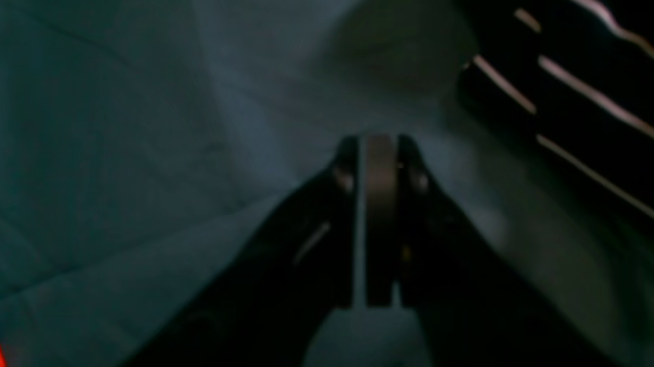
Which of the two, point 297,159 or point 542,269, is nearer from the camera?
point 542,269

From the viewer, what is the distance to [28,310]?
284mm

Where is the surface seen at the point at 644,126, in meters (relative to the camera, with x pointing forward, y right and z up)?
(0.146, 0.128, 0.024)

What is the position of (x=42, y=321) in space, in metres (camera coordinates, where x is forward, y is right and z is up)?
(0.278, -0.184, -0.091)

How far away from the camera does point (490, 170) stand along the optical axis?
0.179 metres

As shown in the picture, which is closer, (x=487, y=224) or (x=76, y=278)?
(x=487, y=224)

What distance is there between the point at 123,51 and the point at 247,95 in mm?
104

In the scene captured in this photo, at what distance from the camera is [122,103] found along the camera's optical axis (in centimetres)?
27.6

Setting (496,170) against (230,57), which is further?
(230,57)

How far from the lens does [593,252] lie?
15.6 cm

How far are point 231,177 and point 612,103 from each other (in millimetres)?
192

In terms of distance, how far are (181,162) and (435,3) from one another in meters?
0.169

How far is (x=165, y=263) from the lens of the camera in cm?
24.4

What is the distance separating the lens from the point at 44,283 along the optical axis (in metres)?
0.282

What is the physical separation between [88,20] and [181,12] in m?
0.079

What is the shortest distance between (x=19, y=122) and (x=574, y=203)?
363mm

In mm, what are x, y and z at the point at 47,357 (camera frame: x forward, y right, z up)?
(272, -178, -112)

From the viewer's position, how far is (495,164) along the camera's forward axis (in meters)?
0.178

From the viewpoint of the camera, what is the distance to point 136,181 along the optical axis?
262 mm

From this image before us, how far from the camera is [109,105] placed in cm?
28.0

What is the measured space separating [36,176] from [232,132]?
158 millimetres
